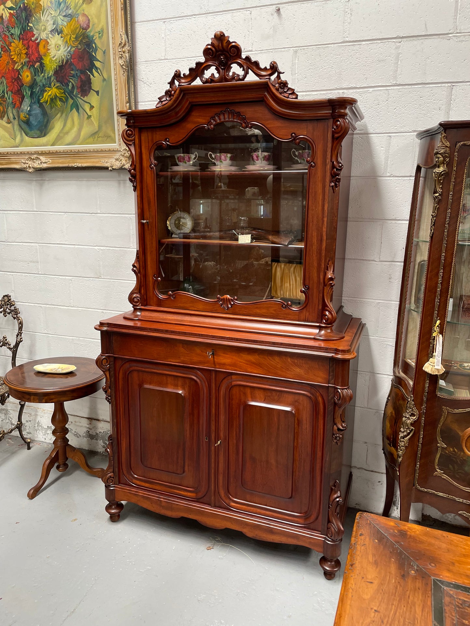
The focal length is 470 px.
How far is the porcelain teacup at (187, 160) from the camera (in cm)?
199.1
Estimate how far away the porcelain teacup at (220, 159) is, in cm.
196.0
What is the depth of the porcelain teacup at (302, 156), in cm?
179.0
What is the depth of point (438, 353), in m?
1.715
